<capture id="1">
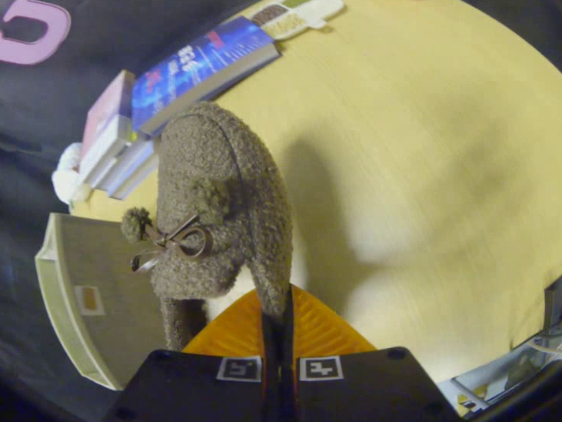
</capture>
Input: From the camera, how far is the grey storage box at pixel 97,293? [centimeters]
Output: 21.4
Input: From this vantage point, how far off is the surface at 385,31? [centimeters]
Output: 23.5
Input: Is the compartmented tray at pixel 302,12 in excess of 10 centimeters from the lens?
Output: yes
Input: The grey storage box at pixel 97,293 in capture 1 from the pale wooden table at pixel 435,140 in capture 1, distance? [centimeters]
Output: 40.1
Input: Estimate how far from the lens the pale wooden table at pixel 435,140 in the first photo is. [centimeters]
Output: 20.1
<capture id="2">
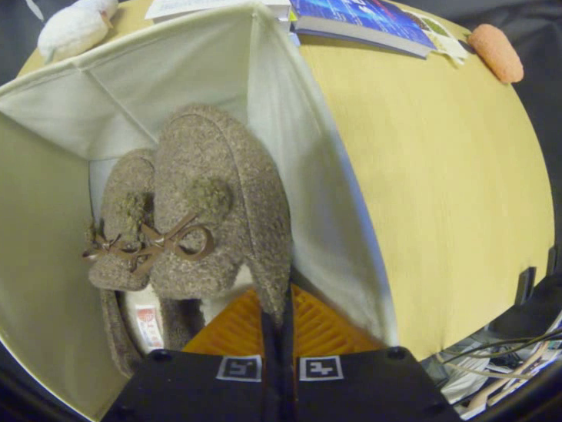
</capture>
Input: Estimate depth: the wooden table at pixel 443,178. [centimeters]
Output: 27.0
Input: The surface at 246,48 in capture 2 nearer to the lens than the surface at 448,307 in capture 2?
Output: yes
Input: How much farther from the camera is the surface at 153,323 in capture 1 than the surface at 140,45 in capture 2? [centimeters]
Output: 17.9
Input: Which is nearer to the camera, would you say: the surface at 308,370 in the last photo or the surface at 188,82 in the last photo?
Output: surface at 308,370 in the last photo
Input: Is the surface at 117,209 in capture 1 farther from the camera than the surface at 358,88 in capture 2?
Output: yes
